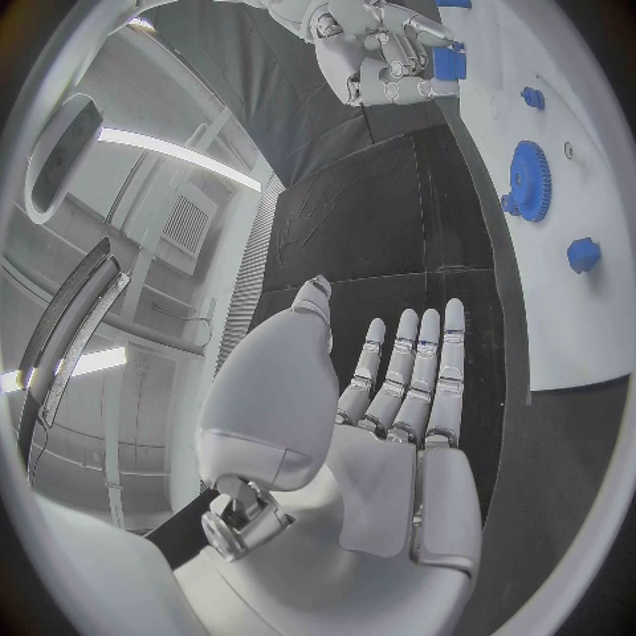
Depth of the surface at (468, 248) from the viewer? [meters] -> 0.55
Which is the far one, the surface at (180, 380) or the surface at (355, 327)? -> surface at (180, 380)
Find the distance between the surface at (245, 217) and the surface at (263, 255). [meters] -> 0.83
